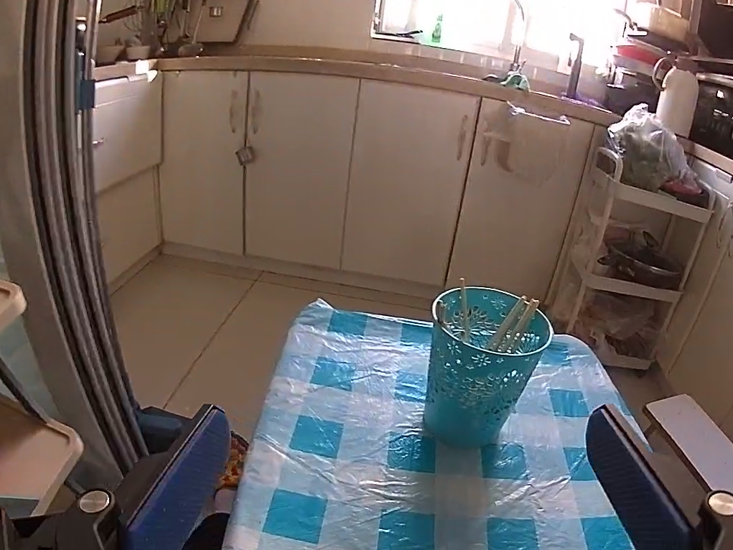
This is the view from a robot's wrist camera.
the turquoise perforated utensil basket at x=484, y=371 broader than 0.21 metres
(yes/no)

No.

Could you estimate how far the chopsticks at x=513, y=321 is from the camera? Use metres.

0.50 metres.

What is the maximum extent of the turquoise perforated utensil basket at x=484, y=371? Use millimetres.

191 millimetres.

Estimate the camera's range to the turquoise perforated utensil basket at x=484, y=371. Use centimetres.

44 centimetres.

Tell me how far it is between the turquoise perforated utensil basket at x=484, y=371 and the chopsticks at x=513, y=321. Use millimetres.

94 millimetres.

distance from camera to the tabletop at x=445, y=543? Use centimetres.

38 centimetres.

